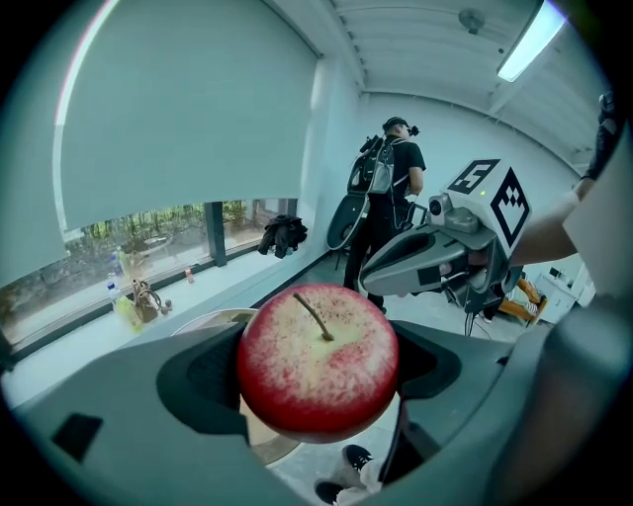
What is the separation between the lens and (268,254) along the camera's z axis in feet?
4.703

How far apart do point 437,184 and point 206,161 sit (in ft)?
9.459

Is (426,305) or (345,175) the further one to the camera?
(345,175)

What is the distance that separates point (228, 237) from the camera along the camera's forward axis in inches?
49.75

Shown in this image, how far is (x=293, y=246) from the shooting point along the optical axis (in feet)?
5.060

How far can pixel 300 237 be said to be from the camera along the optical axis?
5.438 ft

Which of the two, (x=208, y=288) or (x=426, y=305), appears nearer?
(x=208, y=288)

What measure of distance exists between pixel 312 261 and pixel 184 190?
64.23 inches

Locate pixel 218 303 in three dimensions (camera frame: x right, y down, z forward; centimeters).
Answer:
(-65.1, 34.4, 85.5)

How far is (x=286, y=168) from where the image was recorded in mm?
1361

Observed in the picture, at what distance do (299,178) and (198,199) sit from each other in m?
1.120

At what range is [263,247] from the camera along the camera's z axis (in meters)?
1.427

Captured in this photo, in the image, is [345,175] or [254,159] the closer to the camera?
[254,159]

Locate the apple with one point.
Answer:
[318,361]

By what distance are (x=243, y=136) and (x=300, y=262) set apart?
134.9 cm

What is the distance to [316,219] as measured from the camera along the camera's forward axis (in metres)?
1.806

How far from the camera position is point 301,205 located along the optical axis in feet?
5.810

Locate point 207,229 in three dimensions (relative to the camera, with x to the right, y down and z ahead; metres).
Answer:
(-0.842, -0.172, 0.994)
